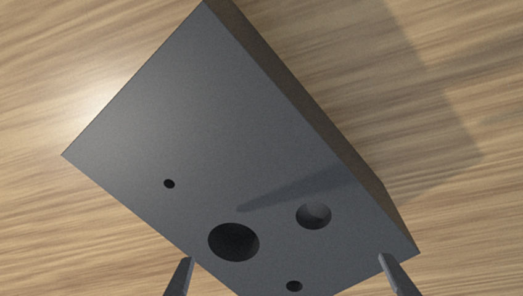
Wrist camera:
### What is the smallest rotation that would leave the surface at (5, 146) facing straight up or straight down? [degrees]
0

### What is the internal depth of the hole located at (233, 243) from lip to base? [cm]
2.6

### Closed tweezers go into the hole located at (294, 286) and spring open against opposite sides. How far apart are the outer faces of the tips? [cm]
1.2

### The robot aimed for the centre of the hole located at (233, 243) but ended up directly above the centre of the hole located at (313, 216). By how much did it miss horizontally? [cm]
5.5

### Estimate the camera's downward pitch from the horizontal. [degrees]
63

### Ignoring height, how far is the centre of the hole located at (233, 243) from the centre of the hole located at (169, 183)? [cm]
5.7

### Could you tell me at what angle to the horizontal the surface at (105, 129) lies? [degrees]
0

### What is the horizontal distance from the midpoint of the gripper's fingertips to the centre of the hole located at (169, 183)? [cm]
7.4

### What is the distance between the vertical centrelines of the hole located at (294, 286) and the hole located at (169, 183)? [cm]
11.2

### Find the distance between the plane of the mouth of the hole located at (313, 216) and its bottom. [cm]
0.8

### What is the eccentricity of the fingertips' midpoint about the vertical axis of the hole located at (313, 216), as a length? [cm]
1.8

